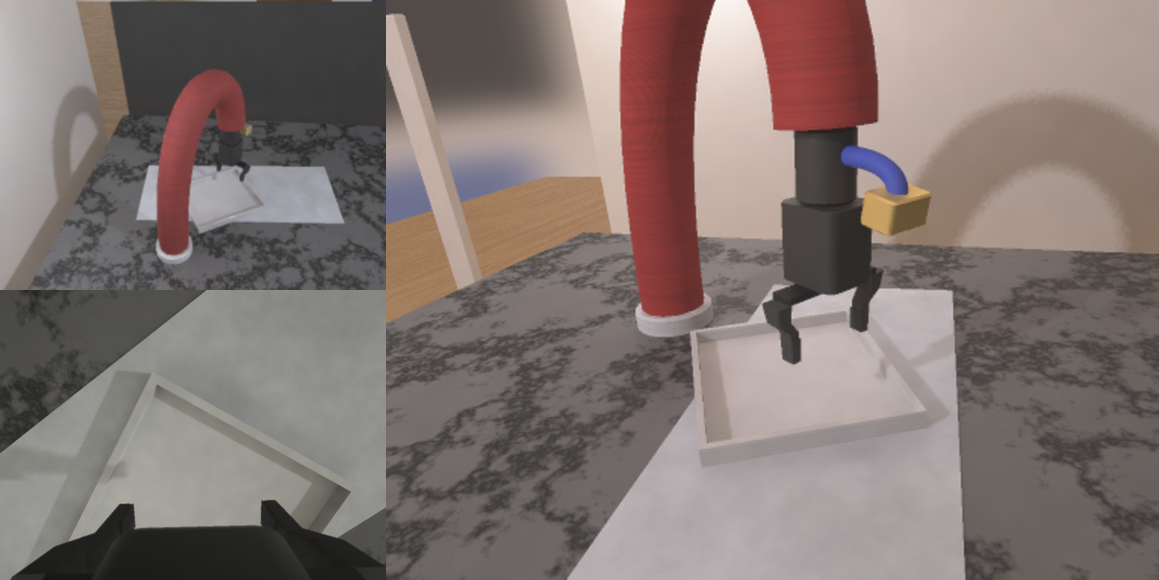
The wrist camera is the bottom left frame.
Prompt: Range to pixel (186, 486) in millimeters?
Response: That's 173 mm.

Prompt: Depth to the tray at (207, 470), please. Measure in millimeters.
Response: About 171 mm from the camera.

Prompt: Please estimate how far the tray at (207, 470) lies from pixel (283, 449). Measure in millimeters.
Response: Around 59 mm, point to point.

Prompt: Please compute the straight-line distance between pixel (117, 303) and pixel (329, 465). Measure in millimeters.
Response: Looks like 204 mm.

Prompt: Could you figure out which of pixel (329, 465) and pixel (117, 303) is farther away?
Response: Farther: pixel (329, 465)

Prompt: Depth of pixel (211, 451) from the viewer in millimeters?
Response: I'd estimate 168 mm.

